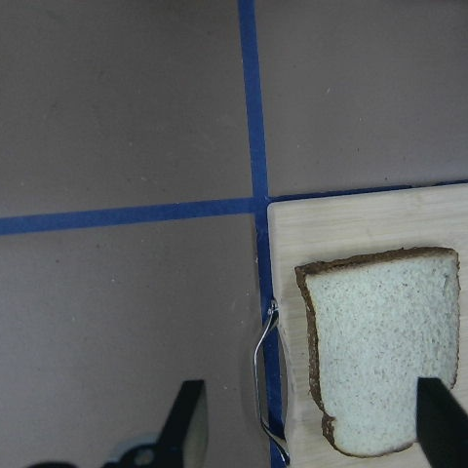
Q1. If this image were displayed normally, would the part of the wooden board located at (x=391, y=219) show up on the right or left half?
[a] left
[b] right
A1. b

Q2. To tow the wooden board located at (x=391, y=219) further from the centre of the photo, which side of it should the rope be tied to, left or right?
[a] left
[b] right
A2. b

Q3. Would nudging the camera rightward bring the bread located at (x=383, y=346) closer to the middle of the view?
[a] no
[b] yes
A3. b

